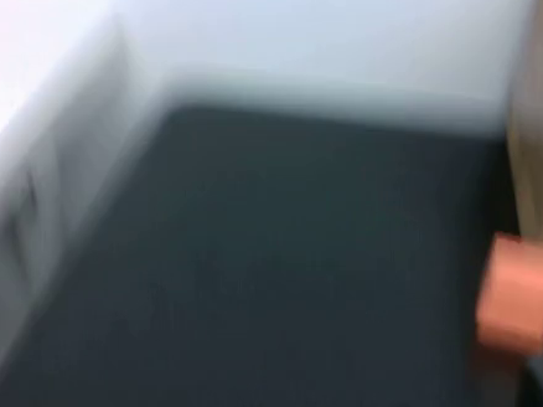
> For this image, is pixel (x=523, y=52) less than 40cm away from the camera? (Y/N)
N
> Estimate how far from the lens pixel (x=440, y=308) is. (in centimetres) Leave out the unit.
42.2
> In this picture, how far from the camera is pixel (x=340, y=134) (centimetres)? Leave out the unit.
57.6
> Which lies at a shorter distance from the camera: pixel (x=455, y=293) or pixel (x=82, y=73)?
pixel (x=455, y=293)
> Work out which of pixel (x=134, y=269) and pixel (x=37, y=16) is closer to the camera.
pixel (x=134, y=269)
